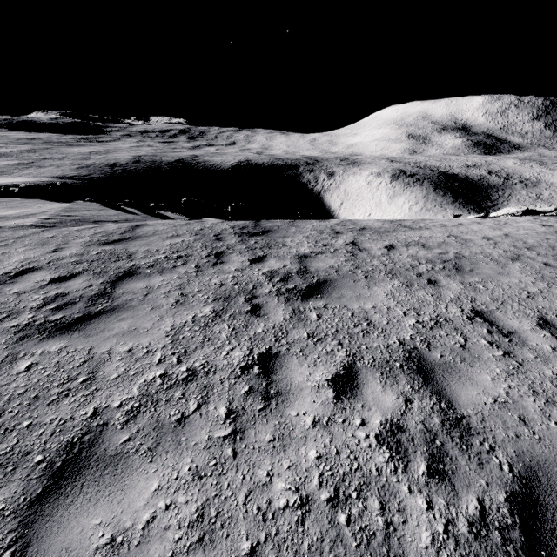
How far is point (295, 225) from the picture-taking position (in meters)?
10.5

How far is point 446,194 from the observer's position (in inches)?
2805

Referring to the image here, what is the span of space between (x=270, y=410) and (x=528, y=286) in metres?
6.70

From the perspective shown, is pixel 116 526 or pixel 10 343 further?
pixel 10 343

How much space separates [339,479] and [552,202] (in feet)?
321

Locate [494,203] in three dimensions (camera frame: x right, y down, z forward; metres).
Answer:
(54.70, -19.04, 70.44)

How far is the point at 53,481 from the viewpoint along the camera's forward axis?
2.40 meters

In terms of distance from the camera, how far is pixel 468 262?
7512 millimetres

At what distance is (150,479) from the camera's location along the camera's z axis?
2.46 metres

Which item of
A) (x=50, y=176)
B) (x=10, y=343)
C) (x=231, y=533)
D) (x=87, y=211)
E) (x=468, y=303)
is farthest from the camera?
(x=50, y=176)

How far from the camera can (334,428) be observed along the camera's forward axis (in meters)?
2.97

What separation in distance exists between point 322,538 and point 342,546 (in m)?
0.15

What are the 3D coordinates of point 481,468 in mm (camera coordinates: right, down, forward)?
(1940, 1815, 2658)

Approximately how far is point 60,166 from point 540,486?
97877 mm

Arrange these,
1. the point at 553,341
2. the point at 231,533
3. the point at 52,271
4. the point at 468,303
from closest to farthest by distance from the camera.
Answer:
the point at 231,533
the point at 553,341
the point at 468,303
the point at 52,271

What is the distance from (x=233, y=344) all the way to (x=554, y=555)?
11.8 feet

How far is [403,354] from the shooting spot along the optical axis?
4066mm

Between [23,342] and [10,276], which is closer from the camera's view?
[23,342]

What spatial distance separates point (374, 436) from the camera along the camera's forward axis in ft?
9.53

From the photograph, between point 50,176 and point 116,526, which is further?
point 50,176

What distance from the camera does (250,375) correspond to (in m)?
3.58

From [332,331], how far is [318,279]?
1856 millimetres

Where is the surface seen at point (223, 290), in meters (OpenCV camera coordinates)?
(-1.10, 0.23, 5.56)
